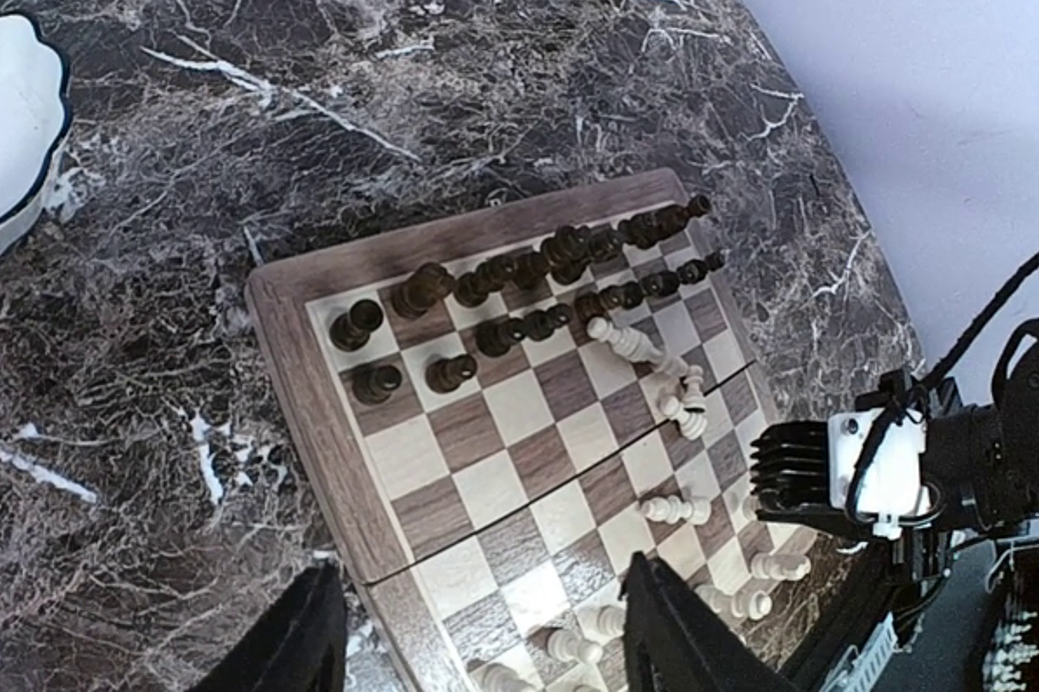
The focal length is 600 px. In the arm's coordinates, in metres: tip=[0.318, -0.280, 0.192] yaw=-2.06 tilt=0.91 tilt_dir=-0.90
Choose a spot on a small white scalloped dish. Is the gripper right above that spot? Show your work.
Small white scalloped dish: pixel (0, 112)
Spot straight below the gripper: (297, 539)
Gap right in the image: about -0.178 m
Gap up in the image: about 0.178 m
Image right, in the arm's axes = (cos(yaw), sin(yaw)) = (cos(-2.06), sin(-2.06)) = (-0.470, -0.883)
Image up, in the arm's axes = (-sin(yaw), cos(yaw)) = (0.883, -0.470)
Move = gap right * image right + gap up * image up = -0.178 * (-0.470, -0.883) + 0.178 * (0.883, -0.470) = (0.241, 0.074) m
New position = tip + move = (0.318, -0.280) + (0.241, 0.074) = (0.559, -0.206) m
Length of the move = sqrt(0.241^2 + 0.074^2) = 0.252 m
Lined up (within 0.02 m)? 0.252 >= 0.02, so no
